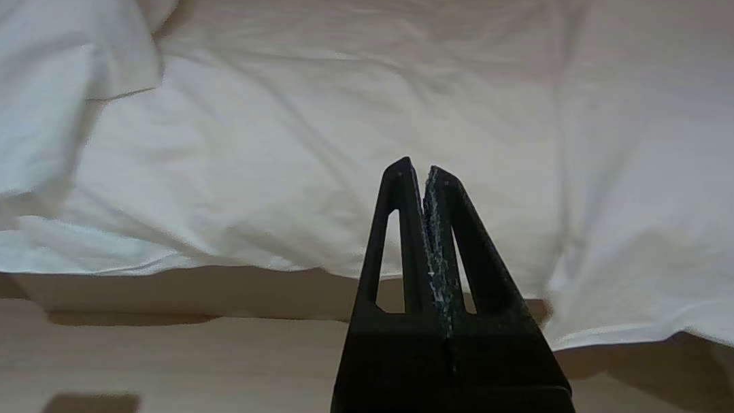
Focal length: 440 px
> The surface at (x=618, y=230) and the surface at (x=286, y=284): which is further from the camera? Reply in plain English.
It would be the surface at (x=286, y=284).
> In this photo, does the surface at (x=231, y=380) lie less than 40 cm from the point the shot was taken from?
Nope.
> Distance of the surface at (x=494, y=207) relative to the surface at (x=618, y=230)? Reply in plain English.
It comes to 14.1 cm.
